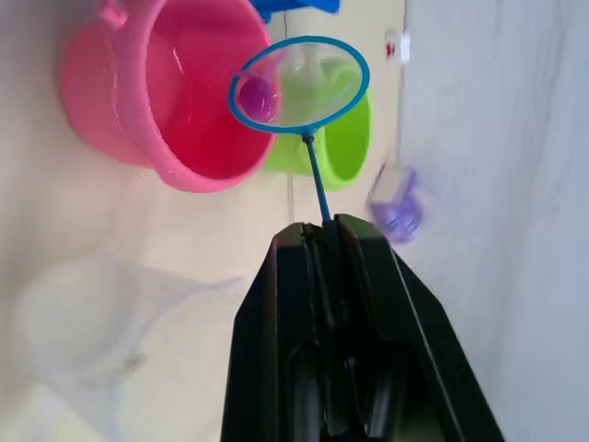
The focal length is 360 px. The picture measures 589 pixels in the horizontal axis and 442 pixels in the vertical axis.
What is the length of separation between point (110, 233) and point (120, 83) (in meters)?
0.120

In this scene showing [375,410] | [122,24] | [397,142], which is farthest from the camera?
[397,142]

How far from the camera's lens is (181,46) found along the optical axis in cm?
23.4

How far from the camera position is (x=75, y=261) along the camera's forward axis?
0.226 m

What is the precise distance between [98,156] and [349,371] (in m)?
0.223

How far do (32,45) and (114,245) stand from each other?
4.98 inches

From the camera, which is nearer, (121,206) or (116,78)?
(116,78)

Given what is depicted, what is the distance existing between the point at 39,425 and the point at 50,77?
8.10 inches

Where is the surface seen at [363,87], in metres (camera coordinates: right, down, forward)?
(0.035, -0.067, 0.186)

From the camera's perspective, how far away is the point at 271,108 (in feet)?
0.651

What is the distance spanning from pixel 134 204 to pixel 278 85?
0.448 ft

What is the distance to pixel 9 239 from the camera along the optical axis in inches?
7.63

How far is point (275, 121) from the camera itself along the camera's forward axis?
7.64 inches

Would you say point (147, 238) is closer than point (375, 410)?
No

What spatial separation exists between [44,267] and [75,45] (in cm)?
12.9

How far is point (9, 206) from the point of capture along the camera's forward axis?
0.191m

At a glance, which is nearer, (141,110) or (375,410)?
(375,410)

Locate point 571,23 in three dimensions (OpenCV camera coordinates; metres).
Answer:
(0.430, -0.303, 0.556)

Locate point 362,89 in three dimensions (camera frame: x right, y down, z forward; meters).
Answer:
(0.035, -0.066, 0.186)

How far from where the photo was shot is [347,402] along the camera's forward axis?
6.6 cm

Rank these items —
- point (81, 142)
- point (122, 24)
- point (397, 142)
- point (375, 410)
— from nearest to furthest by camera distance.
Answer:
point (375, 410) < point (122, 24) < point (81, 142) < point (397, 142)

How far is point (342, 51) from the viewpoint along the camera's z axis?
197 mm

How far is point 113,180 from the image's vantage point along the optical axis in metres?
0.241
